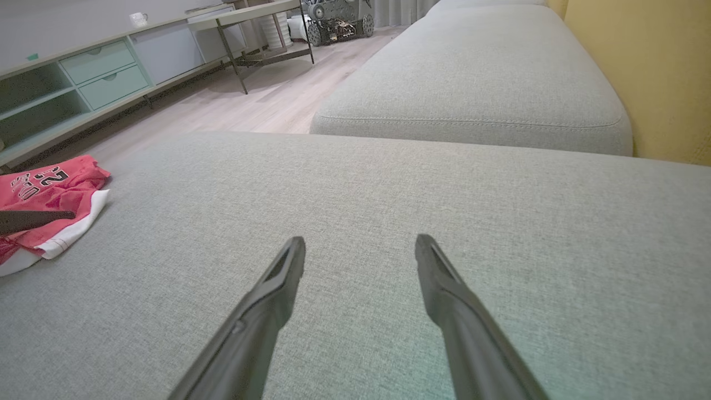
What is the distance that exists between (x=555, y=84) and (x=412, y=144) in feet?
1.023

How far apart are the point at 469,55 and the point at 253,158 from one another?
508 millimetres

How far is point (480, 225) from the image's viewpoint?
0.198m

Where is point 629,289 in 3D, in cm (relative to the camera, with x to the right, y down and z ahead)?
(15.4, 3.7, 14.7)

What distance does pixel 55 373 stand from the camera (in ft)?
0.565

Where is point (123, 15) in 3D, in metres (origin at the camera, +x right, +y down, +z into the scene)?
(-1.709, -1.523, 1.892)

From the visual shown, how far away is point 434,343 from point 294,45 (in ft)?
12.065

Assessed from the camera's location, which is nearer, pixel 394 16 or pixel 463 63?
pixel 463 63

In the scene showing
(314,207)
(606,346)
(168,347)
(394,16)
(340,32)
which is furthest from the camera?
(394,16)

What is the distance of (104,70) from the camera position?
5.280 ft

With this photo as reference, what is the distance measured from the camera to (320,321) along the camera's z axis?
6.44 inches

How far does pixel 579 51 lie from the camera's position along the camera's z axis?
1.870 ft

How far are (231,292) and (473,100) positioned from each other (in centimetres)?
45.6

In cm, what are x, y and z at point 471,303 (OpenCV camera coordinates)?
(3.2, 2.2, 7.5)

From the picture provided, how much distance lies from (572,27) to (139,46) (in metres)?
2.407

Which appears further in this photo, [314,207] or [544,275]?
[314,207]

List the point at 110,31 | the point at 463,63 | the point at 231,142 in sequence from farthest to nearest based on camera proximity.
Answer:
the point at 110,31 → the point at 463,63 → the point at 231,142

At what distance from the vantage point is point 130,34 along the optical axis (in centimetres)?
168.1

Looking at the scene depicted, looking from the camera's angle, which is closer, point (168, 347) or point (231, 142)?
point (168, 347)

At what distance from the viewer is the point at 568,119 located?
15.40 inches

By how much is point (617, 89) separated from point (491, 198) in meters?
0.518

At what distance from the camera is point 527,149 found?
0.943ft

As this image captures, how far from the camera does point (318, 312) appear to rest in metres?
0.168
